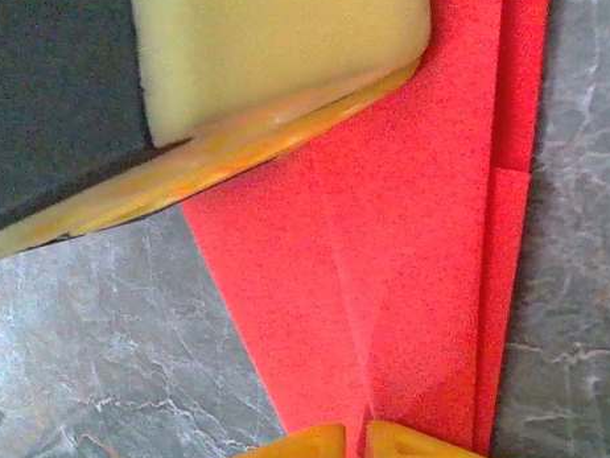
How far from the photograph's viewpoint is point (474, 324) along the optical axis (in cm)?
7.3

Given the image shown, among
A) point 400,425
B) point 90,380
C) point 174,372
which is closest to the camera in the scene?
point 400,425

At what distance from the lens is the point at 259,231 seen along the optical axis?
0.100 m

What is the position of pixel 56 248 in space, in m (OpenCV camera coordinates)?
(-0.087, 0.007, 0.190)

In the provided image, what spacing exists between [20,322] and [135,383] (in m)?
0.096

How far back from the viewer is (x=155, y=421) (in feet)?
0.499

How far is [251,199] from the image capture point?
0.330 ft

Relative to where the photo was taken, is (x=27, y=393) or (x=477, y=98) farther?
(x=27, y=393)

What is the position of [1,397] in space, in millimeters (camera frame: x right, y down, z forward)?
(-145, 82, 259)

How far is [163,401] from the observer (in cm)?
14.7

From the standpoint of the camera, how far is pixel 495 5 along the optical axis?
0.066 m

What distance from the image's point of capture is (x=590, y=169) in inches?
2.48

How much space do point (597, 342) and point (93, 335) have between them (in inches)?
6.18

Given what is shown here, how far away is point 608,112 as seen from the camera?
0.061 metres

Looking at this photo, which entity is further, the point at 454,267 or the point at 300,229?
the point at 300,229

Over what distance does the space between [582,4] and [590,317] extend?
4.0cm

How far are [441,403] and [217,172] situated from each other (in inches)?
1.96

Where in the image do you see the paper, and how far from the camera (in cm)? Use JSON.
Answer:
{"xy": [419, 244], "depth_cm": 7.7}
